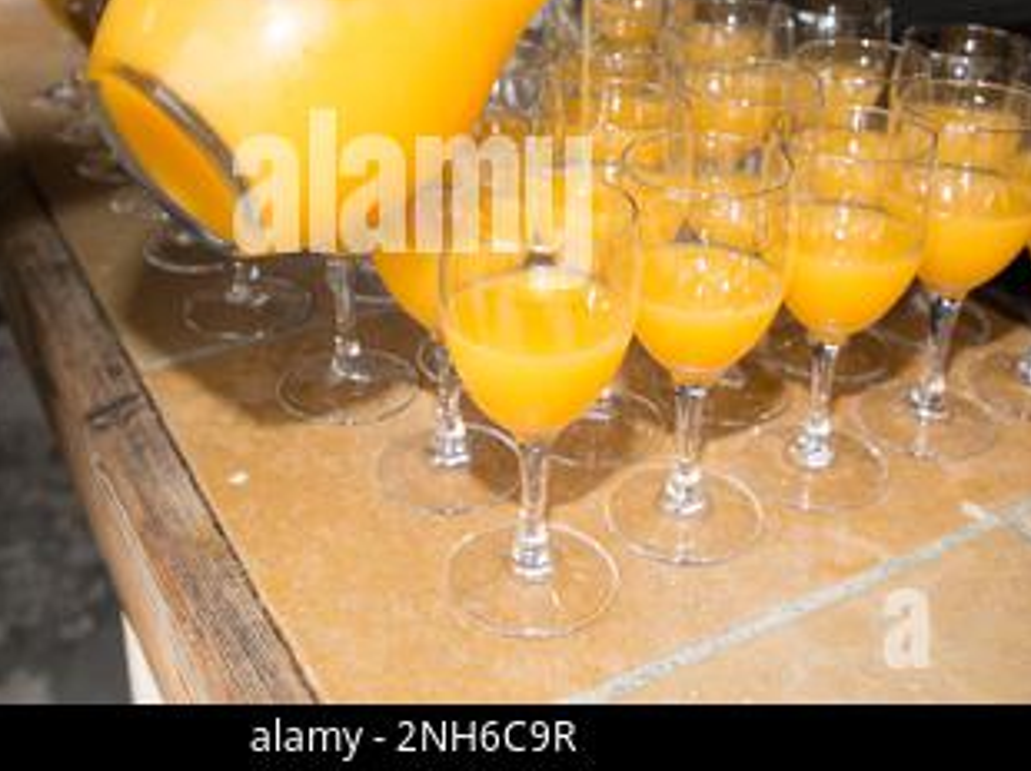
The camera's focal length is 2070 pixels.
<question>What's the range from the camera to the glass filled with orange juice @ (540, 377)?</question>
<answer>27.4 in</answer>
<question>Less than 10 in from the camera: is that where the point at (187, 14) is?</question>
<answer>No</answer>
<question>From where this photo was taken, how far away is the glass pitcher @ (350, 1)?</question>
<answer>26.9 in</answer>
